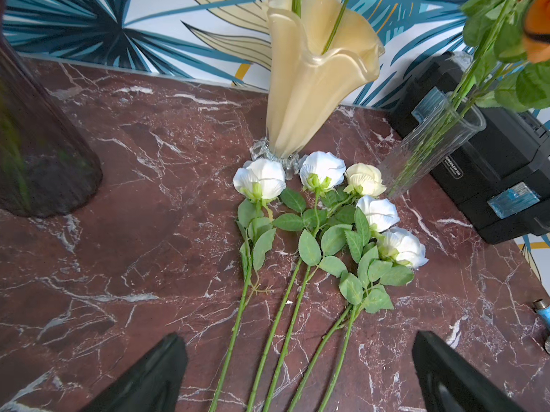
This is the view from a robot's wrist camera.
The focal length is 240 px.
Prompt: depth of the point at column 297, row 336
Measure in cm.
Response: 32.1

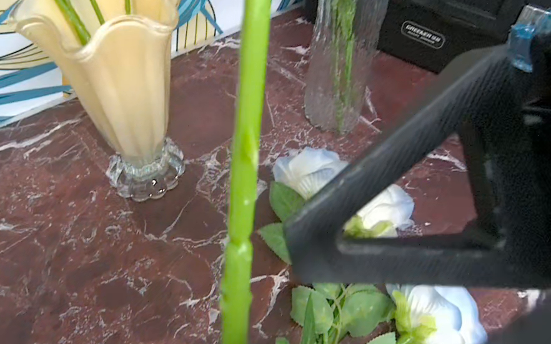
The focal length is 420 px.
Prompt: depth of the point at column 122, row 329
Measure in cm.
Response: 40.0

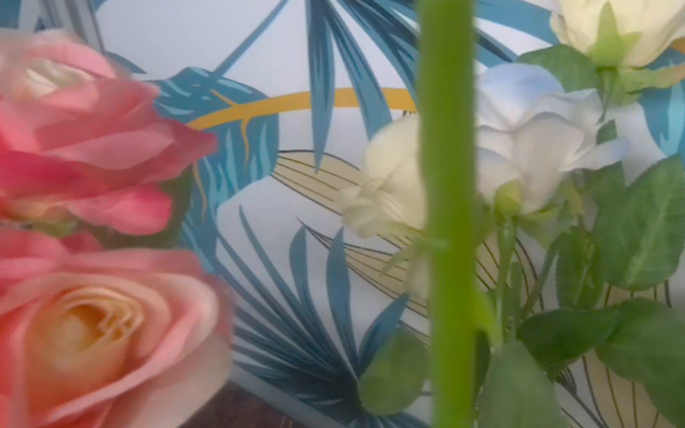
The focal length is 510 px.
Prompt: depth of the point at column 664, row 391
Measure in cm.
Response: 21.7

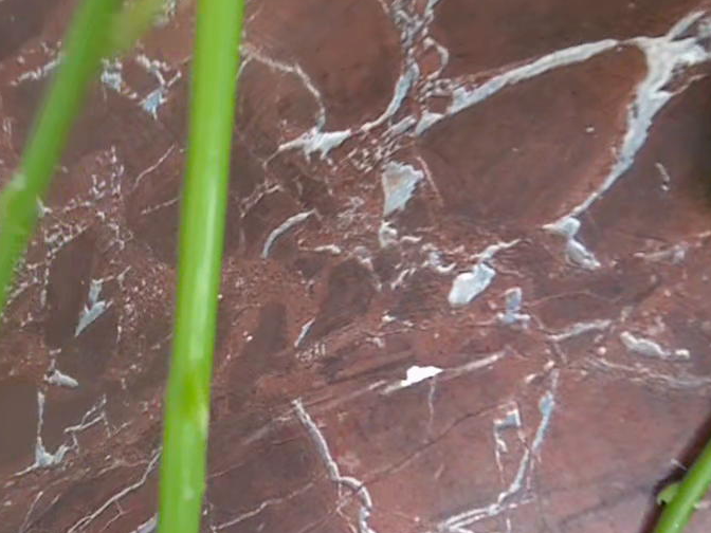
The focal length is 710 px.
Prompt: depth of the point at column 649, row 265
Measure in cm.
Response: 21.2

